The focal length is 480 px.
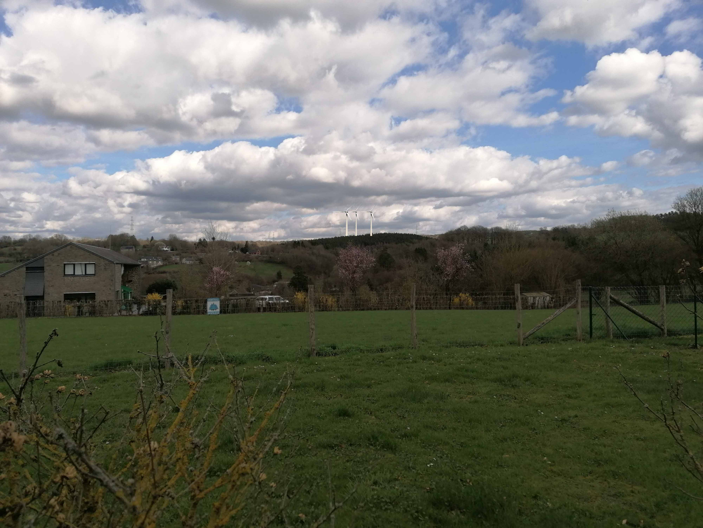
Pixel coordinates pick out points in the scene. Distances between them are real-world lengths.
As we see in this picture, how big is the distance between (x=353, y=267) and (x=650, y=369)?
47576mm

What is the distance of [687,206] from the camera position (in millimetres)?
40469

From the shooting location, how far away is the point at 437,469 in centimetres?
499

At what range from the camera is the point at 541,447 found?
5.66m

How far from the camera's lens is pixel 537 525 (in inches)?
155

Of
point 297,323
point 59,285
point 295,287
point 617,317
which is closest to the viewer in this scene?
point 617,317

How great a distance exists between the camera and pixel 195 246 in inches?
2805

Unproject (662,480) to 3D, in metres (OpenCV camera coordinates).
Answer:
(3.07, 2.13, 4.76)

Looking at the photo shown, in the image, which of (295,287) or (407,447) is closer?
(407,447)

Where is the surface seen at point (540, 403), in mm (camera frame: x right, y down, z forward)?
(2891, 2126, 7363)

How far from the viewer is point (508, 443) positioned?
5.78 m

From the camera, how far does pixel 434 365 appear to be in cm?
985

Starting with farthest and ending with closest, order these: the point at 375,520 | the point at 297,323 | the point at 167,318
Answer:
the point at 297,323 > the point at 167,318 > the point at 375,520

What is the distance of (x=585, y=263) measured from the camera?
46.8 metres

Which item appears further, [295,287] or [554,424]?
[295,287]

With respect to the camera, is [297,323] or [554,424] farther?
[297,323]

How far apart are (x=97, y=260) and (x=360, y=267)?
1092 inches

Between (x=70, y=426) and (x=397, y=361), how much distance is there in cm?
815

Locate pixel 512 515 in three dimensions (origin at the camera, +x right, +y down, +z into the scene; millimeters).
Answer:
(1350, 2111, 4059)

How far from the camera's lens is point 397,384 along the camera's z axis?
27.3ft

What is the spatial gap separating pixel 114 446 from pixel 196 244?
236 ft

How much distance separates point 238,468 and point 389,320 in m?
20.9

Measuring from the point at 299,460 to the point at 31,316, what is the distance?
32339 mm
